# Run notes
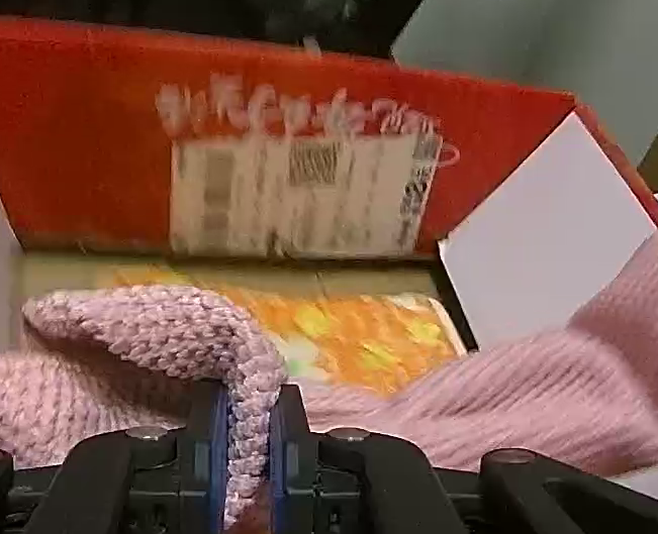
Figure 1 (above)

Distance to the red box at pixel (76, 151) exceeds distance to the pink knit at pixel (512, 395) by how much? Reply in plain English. I'd say 13.7 cm.
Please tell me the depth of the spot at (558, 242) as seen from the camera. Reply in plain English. Approximately 35.9 cm.
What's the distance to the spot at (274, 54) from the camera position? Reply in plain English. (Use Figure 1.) 30.8 cm from the camera.
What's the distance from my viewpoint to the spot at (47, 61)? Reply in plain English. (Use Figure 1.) It's roughly 27.9 cm from the lens.
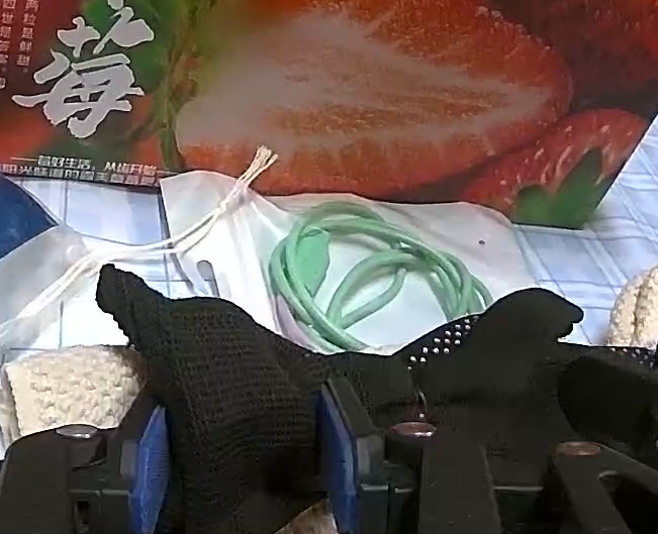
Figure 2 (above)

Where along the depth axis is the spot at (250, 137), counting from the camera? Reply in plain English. It's about 26.5 cm away.
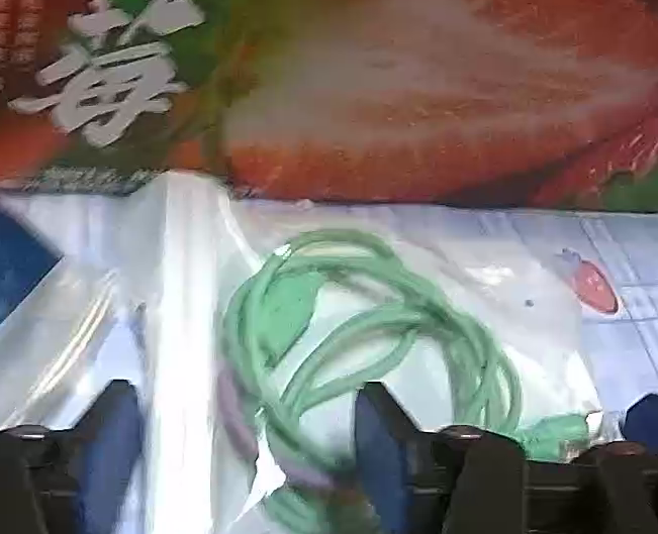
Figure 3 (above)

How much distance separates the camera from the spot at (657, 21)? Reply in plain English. That's 21.1 cm.
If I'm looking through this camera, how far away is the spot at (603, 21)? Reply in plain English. It's roughly 20.5 cm from the lens.
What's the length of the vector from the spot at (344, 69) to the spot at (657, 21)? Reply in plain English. 10.4 cm
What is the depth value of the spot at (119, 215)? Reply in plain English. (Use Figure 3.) 20.4 cm from the camera.
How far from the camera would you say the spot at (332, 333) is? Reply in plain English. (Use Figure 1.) It's 34.8 cm away.
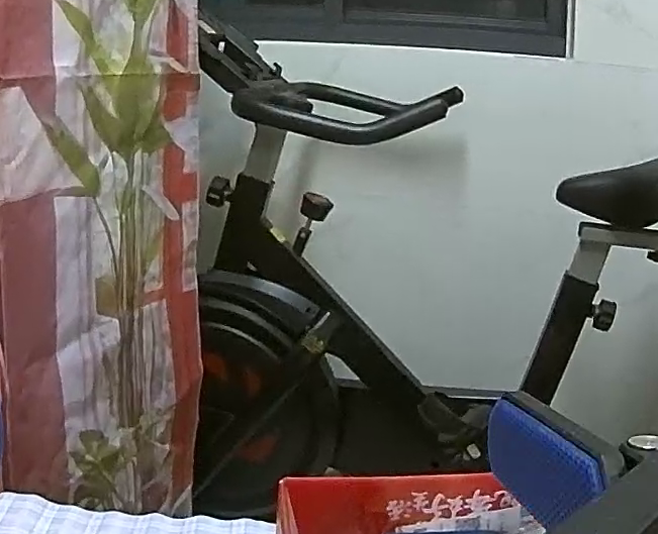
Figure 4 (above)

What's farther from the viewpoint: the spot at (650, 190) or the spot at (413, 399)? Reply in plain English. The spot at (413, 399) is further.
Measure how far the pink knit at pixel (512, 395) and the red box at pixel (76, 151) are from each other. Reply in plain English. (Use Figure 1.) My estimate is 22.1 cm.
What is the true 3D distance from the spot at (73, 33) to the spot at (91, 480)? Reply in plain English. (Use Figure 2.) Estimated: 16.4 cm.
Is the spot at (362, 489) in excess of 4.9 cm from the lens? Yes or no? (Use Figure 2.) yes
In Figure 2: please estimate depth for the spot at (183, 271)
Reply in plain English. Looks like 24.3 cm.
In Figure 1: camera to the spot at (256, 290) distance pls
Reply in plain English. I'd estimate 37.9 cm.
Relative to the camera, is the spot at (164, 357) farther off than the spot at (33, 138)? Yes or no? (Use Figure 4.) yes
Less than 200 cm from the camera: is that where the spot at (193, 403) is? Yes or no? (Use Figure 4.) yes
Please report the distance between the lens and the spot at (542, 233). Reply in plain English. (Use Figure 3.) Around 27.3 cm.
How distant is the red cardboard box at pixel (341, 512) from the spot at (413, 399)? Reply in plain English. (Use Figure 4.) 72.2 cm or so.
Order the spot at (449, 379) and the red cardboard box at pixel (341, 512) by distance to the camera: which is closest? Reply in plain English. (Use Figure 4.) the red cardboard box at pixel (341, 512)
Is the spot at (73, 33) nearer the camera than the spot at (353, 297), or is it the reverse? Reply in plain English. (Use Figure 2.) It's the spot at (73, 33).
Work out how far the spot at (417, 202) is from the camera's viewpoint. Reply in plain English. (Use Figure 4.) Its depth is about 152.5 cm.
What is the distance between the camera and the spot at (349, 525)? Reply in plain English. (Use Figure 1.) Around 9.9 cm.
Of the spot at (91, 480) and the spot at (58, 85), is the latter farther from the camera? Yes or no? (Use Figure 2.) yes
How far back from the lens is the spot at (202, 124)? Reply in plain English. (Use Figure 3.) It's 19.4 cm away.
